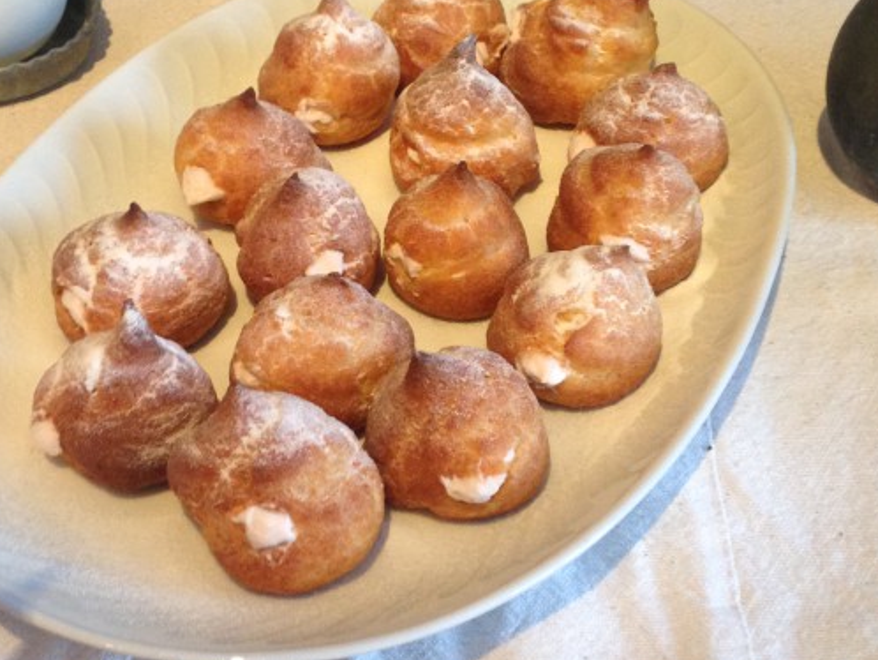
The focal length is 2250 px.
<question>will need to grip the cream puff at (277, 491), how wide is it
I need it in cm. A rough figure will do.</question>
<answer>About 5 cm, judging by the image.</answer>
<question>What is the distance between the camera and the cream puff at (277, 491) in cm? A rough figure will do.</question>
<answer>Roughly 56 cm from the viewpoint.</answer>
